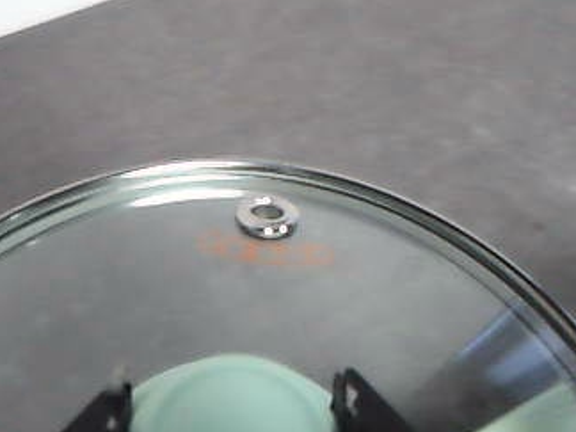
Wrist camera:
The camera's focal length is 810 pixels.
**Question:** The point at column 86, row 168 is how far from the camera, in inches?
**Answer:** 18.2 in

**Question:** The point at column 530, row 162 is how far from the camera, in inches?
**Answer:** 19.2 in

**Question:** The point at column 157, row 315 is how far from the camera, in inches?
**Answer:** 6.5 in

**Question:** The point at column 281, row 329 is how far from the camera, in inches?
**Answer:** 6.6 in

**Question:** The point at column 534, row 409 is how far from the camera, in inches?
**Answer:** 6.5 in

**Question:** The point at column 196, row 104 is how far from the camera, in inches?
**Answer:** 19.6 in

